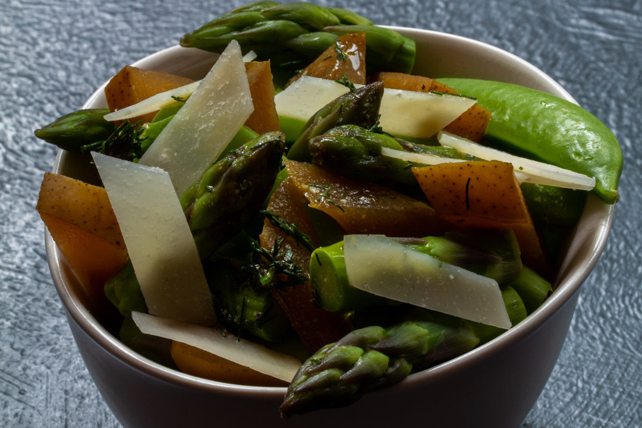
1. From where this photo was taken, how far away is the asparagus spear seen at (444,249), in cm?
23.7
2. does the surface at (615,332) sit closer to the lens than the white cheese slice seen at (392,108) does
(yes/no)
no
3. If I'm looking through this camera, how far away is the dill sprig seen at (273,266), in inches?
9.4
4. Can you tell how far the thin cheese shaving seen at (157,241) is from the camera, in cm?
24.6
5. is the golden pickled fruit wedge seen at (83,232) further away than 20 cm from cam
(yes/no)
yes
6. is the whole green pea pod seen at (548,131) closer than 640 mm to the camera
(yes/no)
yes
